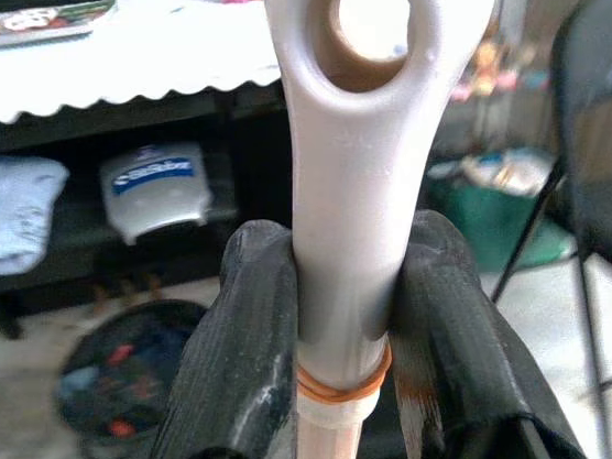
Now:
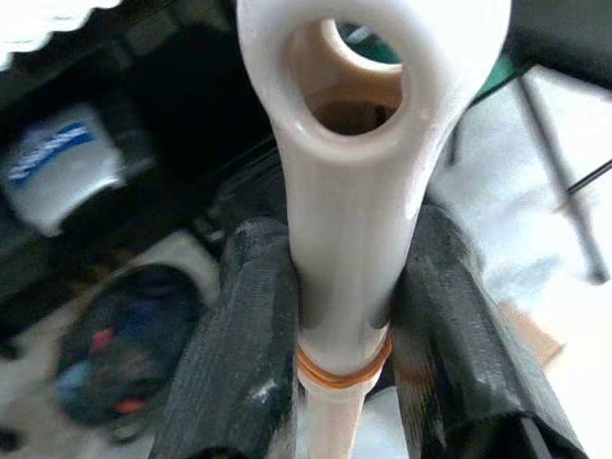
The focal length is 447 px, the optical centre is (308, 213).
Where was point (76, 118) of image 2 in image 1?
[187, 153]
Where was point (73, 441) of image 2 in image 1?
[33, 444]
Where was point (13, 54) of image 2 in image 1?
[173, 91]
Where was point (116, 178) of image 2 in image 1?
[200, 217]
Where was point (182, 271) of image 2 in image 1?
hidden
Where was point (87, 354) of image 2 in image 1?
[102, 363]
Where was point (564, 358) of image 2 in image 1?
out of view
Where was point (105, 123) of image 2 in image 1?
[206, 167]
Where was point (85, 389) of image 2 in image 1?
[86, 394]
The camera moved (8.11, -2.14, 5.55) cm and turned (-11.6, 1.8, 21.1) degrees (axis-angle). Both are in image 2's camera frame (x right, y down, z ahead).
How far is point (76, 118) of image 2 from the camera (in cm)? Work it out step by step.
Same point in image 1: (187, 153)
Lens distortion: small
Corrected for the turn = (187, 153) rotated by (11.6, -1.8, -21.1) degrees = (136, 112)
Disparity in x = 136 − 76 = 60 px
Pixels from centre = 136 − 308 = -172 px
Depth = (focal length × move right − pixels from centre × move ahead) ÷ disparity = (447 × 8.11 − (-172) × 5.55) ÷ 60 = (3625.17 − (-954.6)) ÷ 60 = 4579.77 ÷ 60 = 76.3 cm
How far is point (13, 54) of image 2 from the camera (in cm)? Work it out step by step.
Same point in image 1: (173, 91)
Lens distortion: small
Corrected for the turn = (173, 91) rotated by (11.6, -1.8, -21.1) degrees = (93, 53)
Disparity in x = 93 − 13 = 80 px
Pixels from centre = 93 − 308 = -215 px
Depth = (focal length × move right − pixels from centre × move ahead) ÷ disparity = (447 × 8.11 − (-215) × 5.55) ÷ 80 = (3625.17 − (-1193.25)) ÷ 80 = 4818.42 ÷ 80 = 60.2 cm
